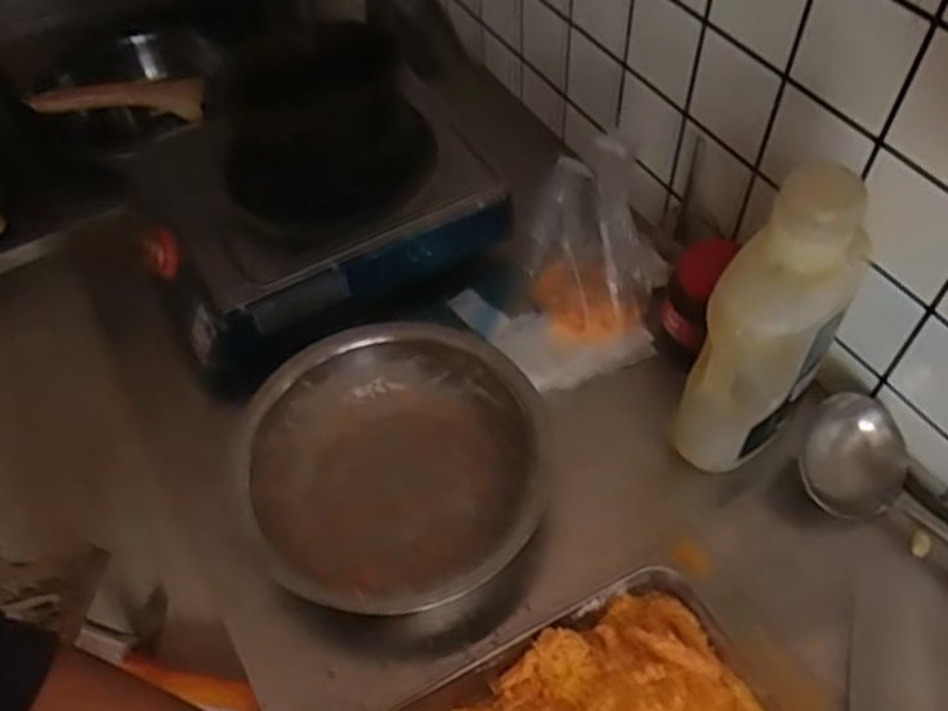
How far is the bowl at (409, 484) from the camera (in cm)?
72.5
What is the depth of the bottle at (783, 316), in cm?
64.2
